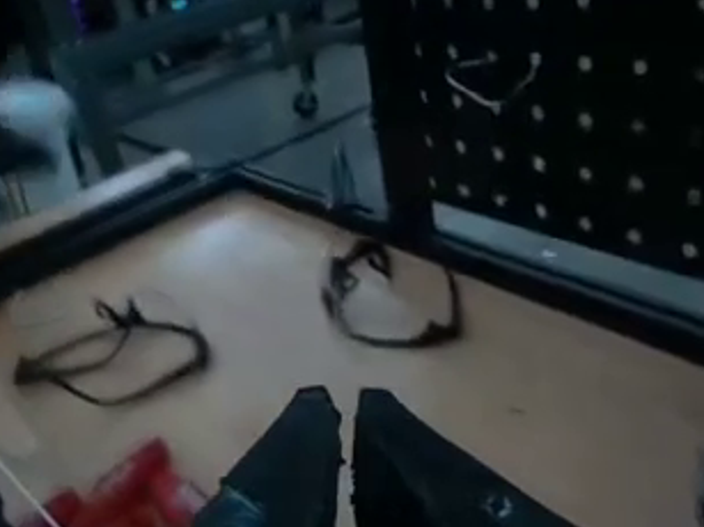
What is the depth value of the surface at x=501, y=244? 536 millimeters.
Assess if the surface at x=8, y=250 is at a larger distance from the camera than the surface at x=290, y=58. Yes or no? No.
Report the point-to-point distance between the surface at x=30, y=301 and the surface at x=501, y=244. 404 millimeters.
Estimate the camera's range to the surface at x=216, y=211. 739 millimeters.
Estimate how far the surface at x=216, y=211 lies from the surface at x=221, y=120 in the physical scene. 2740 millimeters.
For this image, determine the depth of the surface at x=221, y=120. 3372 millimeters.
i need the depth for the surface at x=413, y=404 433 millimeters.
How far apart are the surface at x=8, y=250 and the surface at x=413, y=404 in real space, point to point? 472 millimeters.
